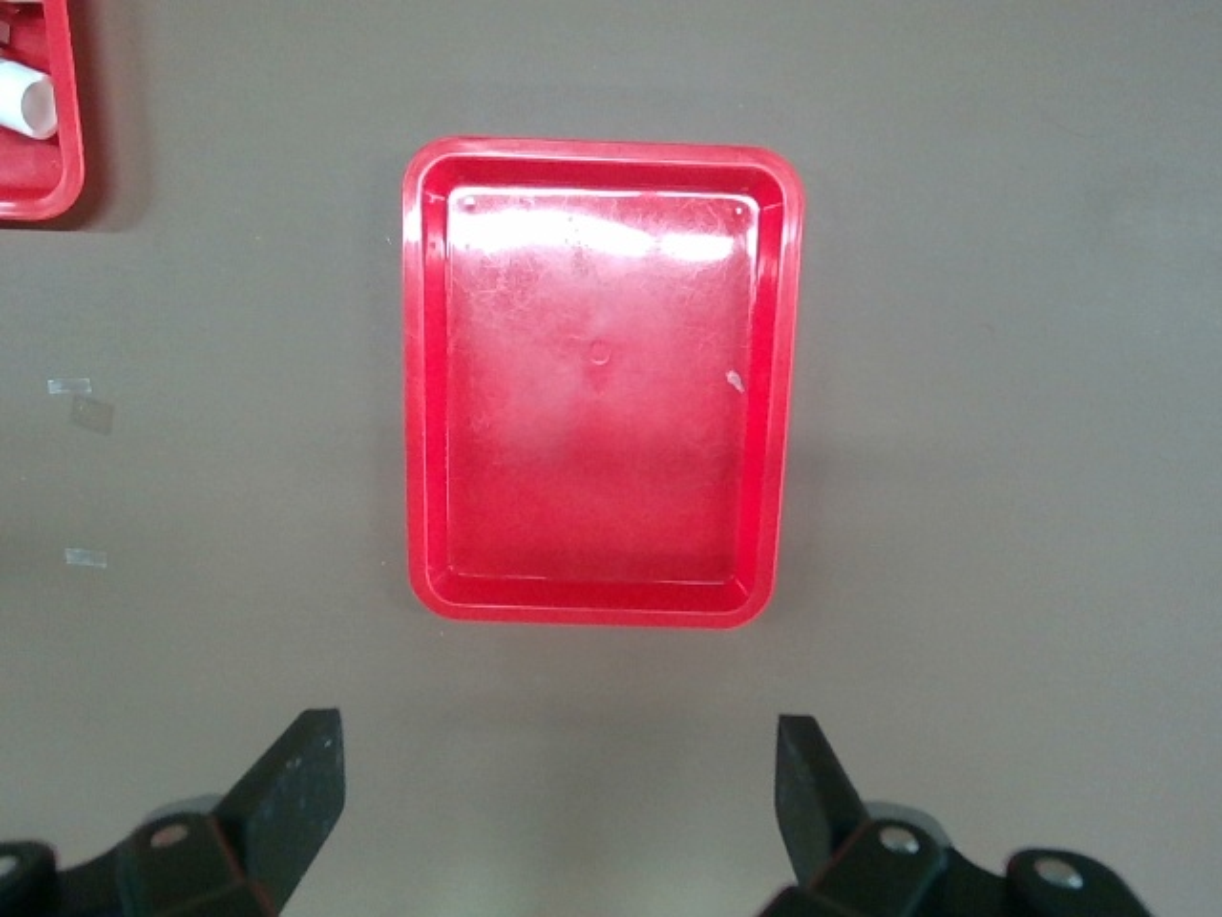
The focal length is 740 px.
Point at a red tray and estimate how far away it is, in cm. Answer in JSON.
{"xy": [600, 291], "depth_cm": 52.3}
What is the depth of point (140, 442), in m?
0.545
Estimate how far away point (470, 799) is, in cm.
60.2
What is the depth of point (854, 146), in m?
0.504
